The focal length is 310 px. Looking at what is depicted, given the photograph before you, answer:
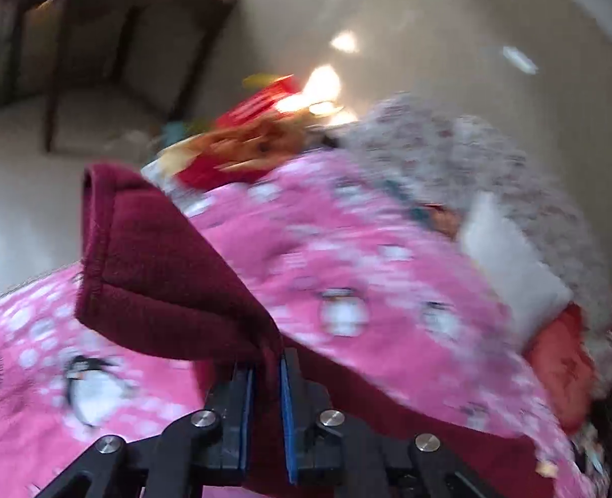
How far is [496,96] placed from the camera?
2.775ft

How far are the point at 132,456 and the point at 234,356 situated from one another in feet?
0.145

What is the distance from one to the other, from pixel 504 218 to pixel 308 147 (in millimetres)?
573

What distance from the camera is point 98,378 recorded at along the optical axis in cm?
15.8

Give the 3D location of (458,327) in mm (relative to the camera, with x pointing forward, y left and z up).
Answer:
(316, -177, -84)

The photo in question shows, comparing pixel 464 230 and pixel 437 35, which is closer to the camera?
pixel 464 230

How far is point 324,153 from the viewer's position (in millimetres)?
509

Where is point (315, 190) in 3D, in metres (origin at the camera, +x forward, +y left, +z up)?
(0.426, -0.013, 0.081)

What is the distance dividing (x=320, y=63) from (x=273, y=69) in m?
0.235

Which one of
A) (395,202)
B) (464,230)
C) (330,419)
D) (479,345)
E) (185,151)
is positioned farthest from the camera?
(464,230)

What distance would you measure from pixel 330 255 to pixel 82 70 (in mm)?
2209

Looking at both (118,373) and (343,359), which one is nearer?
(118,373)

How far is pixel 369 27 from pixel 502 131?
634mm

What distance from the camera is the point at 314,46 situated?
44.50 inches

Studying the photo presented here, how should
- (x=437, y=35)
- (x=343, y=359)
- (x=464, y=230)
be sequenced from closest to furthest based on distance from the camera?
(x=343, y=359), (x=464, y=230), (x=437, y=35)

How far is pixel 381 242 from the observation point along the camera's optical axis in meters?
0.385

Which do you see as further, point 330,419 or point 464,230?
point 464,230

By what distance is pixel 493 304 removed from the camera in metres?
0.466

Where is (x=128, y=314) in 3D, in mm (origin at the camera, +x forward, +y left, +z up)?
(70, 46, -17)

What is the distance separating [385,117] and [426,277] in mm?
642

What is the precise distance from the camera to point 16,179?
2.730 ft

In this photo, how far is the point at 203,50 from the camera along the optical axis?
1.323 m

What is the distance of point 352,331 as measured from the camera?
0.270 m
